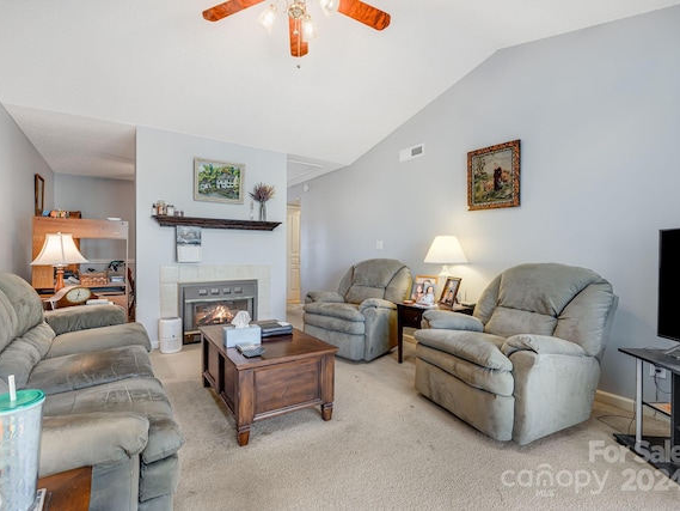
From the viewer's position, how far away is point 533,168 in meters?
3.13

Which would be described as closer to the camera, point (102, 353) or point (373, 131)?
point (102, 353)

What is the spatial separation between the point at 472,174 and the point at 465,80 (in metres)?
1.05

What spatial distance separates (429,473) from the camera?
1.77 m

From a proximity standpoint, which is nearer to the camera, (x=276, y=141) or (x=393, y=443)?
(x=393, y=443)

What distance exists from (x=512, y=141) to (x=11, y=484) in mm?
3783

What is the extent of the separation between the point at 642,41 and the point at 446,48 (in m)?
1.48

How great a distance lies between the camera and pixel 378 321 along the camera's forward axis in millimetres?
3497

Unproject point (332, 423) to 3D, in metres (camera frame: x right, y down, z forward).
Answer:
(-0.05, 1.12, 2.27)

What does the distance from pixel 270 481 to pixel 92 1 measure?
11.0ft

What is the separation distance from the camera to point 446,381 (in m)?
2.37

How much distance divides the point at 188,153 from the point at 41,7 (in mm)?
1779

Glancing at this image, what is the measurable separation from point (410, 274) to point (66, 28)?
3843 millimetres

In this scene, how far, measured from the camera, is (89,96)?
10.3 feet

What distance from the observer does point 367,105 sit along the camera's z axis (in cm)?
405

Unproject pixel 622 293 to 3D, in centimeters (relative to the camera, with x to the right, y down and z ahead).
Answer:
(211, 29, 261)

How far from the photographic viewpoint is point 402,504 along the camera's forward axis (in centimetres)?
155

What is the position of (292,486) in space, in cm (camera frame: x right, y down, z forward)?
(-24, 112, 165)

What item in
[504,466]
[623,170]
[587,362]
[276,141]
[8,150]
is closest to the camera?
[504,466]

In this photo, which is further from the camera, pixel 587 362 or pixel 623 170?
pixel 623 170

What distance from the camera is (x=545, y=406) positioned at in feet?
6.67

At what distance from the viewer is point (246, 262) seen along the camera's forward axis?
4533mm

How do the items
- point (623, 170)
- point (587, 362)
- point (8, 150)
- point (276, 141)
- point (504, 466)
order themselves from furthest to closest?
1. point (276, 141)
2. point (8, 150)
3. point (623, 170)
4. point (587, 362)
5. point (504, 466)
